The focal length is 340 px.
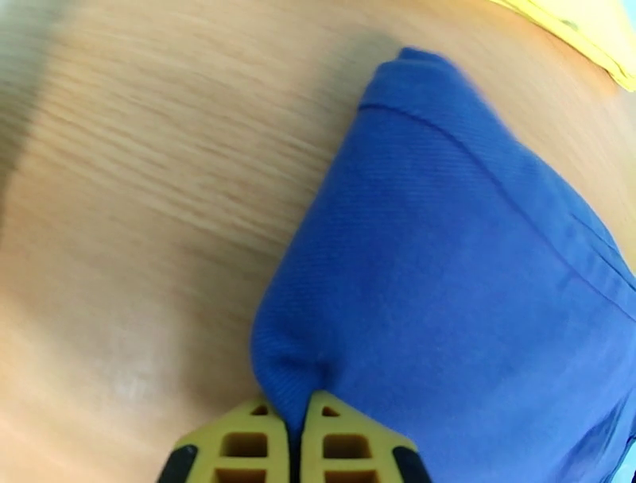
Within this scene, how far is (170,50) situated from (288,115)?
0.049 m

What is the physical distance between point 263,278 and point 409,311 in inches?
1.92

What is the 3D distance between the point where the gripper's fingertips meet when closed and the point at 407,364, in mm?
39

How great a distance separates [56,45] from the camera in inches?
3.33

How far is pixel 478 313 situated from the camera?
0.112 m

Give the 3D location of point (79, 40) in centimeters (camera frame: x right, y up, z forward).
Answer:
(-8.6, 8.0, 8.7)

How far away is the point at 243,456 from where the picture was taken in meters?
0.072

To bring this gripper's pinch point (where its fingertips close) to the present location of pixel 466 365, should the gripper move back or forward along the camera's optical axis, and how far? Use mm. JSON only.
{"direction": "forward", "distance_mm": 22}

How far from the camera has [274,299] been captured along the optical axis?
0.091 meters

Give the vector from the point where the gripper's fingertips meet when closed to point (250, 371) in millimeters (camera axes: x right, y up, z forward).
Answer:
(-19, 6, 14)

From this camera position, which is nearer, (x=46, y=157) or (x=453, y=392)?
(x=46, y=157)

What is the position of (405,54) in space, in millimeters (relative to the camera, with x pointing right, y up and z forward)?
(39, 71, 104)

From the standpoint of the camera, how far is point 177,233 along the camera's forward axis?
9.9 centimetres

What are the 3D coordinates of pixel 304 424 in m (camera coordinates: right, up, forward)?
(0.001, -0.043, 0.071)

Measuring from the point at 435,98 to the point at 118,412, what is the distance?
16.0 centimetres

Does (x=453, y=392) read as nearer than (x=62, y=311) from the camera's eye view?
No

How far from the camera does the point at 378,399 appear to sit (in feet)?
0.345

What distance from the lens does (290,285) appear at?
92 millimetres

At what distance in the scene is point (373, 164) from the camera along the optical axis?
99 mm

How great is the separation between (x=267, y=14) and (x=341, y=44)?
0.098 feet

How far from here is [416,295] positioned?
10.5 cm

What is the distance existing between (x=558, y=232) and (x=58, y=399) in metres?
0.226

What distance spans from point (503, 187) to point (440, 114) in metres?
0.039

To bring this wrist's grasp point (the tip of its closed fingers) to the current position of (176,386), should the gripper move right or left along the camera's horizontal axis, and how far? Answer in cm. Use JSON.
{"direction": "left", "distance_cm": 4.4}
